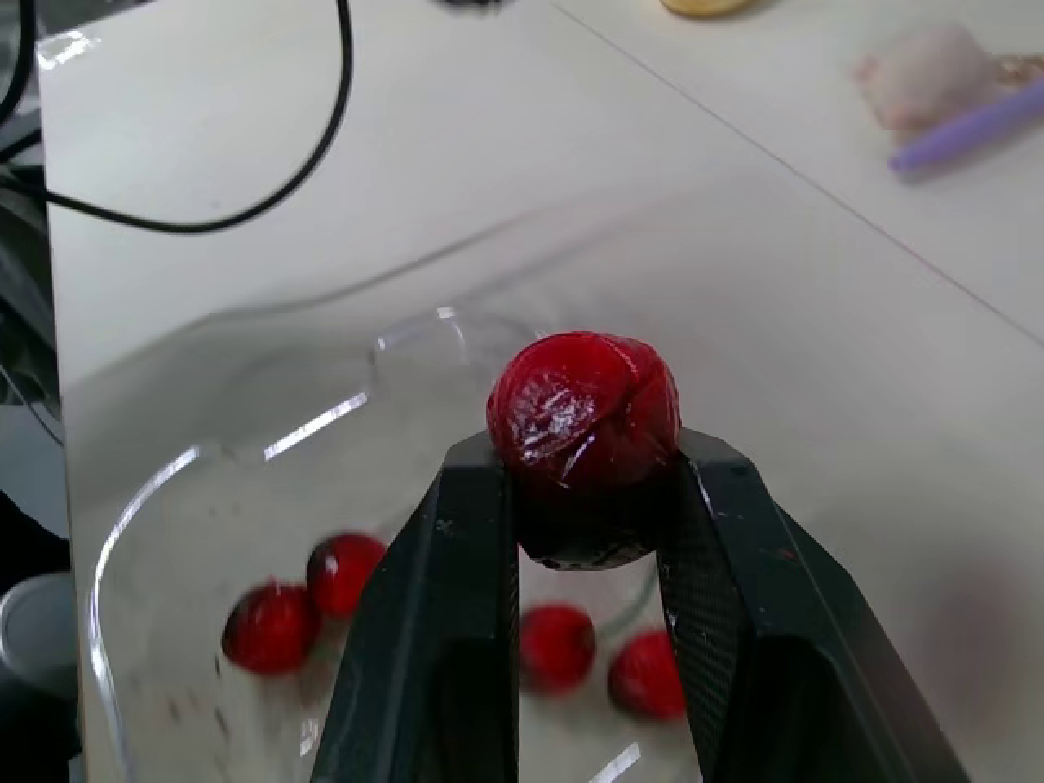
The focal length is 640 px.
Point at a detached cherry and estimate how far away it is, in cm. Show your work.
Pixel: (557, 632)
Edges: (557, 604), (557, 694)
Size in pixels = 694 - 604 = 90 px
Real size ≈ 2.6 cm
Distance = focal length · real size / size in pixels = 640 · 2.6 / 90 = 18.5 cm
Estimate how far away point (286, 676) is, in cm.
21.9
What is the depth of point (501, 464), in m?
0.079
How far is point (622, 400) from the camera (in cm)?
7.8
